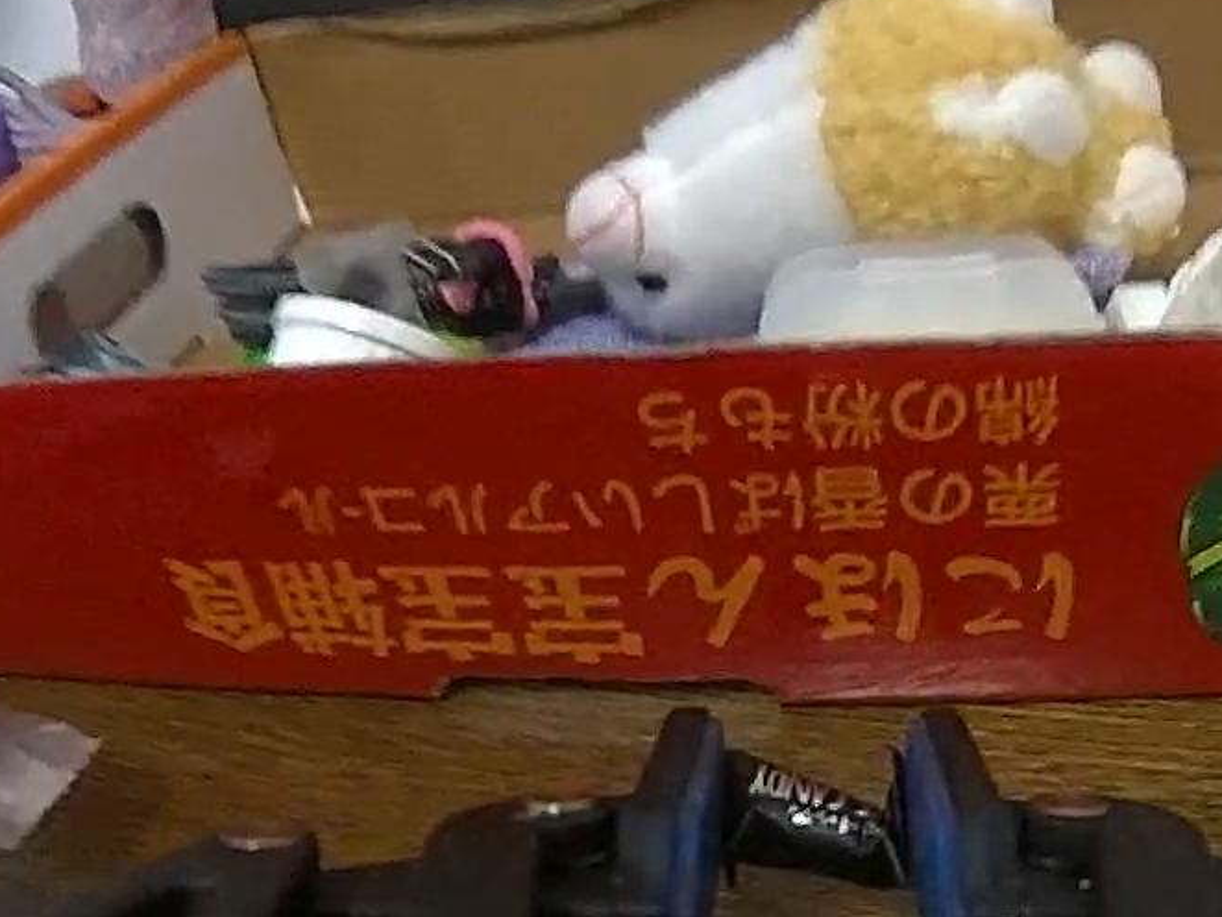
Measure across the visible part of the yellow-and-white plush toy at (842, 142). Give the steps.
Actual span: about 13.5 cm
Edge pixels: (574, 193), (1159, 82)
Span in pixels = sqrt((1159 - 574)^2 + (193 - 82)^2) = 595 px
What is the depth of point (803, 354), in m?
0.183
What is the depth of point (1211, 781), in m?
0.203
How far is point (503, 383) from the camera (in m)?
0.190
